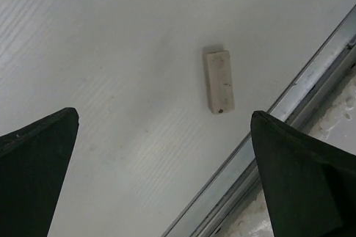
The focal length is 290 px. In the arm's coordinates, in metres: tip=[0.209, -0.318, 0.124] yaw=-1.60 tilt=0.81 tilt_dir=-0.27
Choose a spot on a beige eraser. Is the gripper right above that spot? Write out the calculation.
Beige eraser: pixel (219, 81)
Spot straight below the gripper: (138, 91)
Offset right in the picture ≈ 0.067 m
Offset up in the picture ≈ 0.007 m
Picture right, in the arm's axes = (cos(yaw), sin(yaw)) = (cos(-1.60), sin(-1.60)) = (-0.029, -1.000)
Picture up, in the arm's axes = (-sin(yaw), cos(yaw)) = (1.000, -0.029)
Move = offset right × picture right + offset up × picture up = 0.067 × (-0.029, -1.000) + 0.007 × (1.000, -0.029) = (0.005, -0.067) m
New position = tip + move = (0.209, -0.318) + (0.005, -0.067) = (0.214, -0.385) m
Length of the move = √(0.005² + (-0.067)²) = 0.067 m
Lined up (within 0.02 m)? 0.067 ≥ 0.02, so no
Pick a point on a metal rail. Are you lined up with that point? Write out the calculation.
Metal rail: pixel (323, 74)
Spot straight below the gripper: (138, 91)
Offset right in the picture ≈ 0.182 m
Offset up in the picture ≈ 0.011 m
Picture right, in the arm's axes = (cos(yaw), sin(yaw)) = (cos(-1.60), sin(-1.60)) = (-0.029, -1.000)
Picture up, in the arm's axes = (-sin(yaw), cos(yaw)) = (1.000, -0.029)
Move = offset right × picture right + offset up × picture up = 0.182 × (-0.029, -1.000) + 0.011 × (1.000, -0.029) = (0.006, -0.182) m
New position = tip + move = (0.209, -0.318) + (0.006, -0.182) = (0.215, -0.500) m
Length of the move = √(0.006² + (-0.182)²) = 0.182 m
Lined up (within 0.02 m)? 0.182 ≥ 0.02, so no
